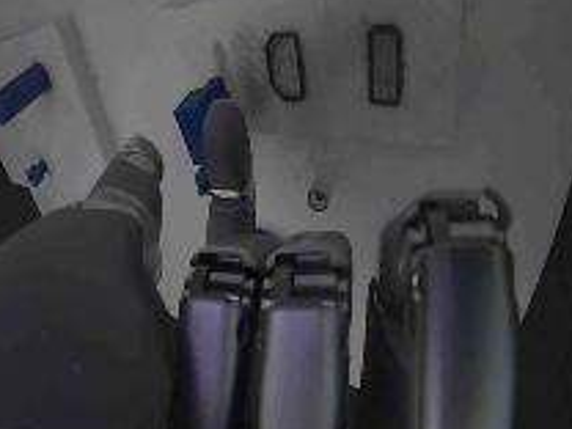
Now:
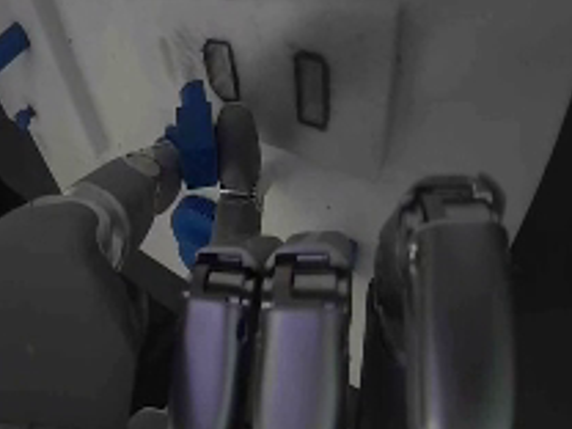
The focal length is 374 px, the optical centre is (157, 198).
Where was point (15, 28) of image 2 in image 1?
[35, 68]
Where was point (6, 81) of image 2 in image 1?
[20, 129]
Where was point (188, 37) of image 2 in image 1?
[249, 36]
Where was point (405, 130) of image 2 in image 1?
[468, 92]
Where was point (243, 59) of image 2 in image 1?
[311, 47]
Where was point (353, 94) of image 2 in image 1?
[425, 60]
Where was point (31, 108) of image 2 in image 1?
[44, 163]
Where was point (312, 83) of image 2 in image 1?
[384, 59]
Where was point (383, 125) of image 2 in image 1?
[454, 84]
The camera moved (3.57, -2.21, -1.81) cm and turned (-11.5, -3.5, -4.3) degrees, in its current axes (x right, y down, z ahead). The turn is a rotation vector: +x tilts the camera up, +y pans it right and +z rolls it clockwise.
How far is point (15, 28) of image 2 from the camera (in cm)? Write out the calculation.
Match in image 1: (35, 68)
Lens distortion: too large to triangulate
Depth ≈ 21.3 cm
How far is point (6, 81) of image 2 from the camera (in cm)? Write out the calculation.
Match in image 1: (20, 129)
Lens distortion: too large to triangulate
Depth ≈ 28.4 cm
